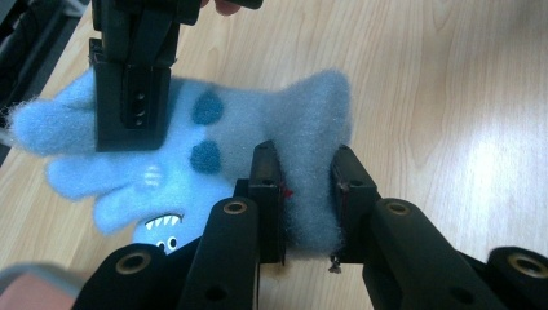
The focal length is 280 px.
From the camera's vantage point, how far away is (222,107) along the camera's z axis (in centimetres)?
11.4

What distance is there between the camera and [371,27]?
10.45 inches

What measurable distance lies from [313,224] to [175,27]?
0.326 ft

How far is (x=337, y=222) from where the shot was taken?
8.0 cm

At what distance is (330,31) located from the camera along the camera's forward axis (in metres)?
0.277

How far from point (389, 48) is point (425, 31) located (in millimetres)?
34

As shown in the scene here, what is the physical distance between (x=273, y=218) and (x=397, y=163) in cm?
17.4

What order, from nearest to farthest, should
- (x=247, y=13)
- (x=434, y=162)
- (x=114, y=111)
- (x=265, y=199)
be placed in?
(x=265, y=199)
(x=114, y=111)
(x=434, y=162)
(x=247, y=13)

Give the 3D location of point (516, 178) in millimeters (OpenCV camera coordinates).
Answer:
(168, 16, 193)

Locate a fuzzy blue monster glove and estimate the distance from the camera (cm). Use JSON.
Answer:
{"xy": [213, 154], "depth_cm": 10.8}

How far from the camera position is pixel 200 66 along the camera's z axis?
31.3cm

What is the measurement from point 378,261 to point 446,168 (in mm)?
173

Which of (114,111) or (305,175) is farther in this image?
(114,111)

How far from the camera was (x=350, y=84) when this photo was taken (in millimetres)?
253

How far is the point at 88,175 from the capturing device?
0.127 meters

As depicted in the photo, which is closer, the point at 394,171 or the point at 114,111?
the point at 114,111

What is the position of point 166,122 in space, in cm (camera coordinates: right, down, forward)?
(-5.2, -1.6, 13.5)

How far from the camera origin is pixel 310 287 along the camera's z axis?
0.208 m
